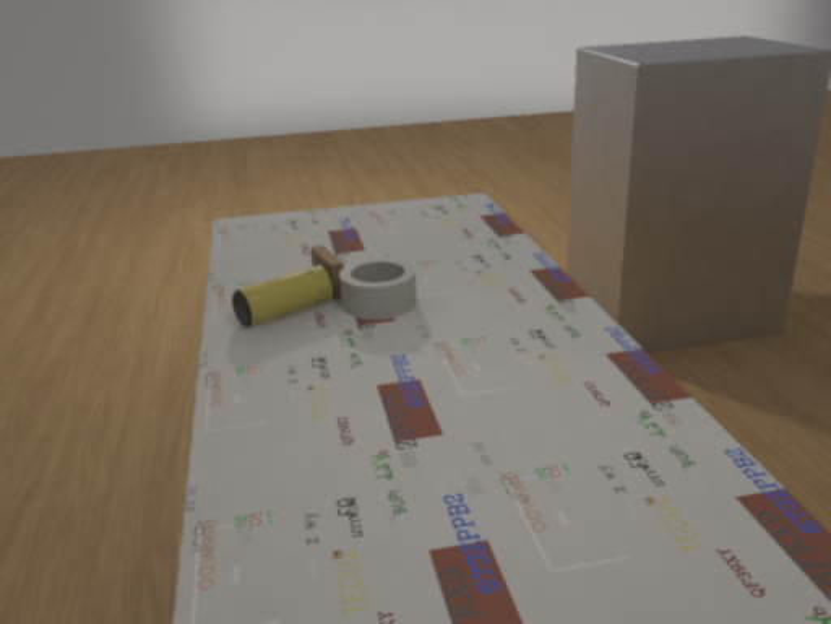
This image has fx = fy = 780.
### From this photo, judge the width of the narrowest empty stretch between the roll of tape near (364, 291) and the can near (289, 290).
1.0 cm.

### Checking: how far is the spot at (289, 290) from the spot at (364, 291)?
10.2 cm.

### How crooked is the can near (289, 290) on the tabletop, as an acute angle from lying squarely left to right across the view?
38°.

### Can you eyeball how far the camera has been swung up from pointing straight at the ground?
65°.

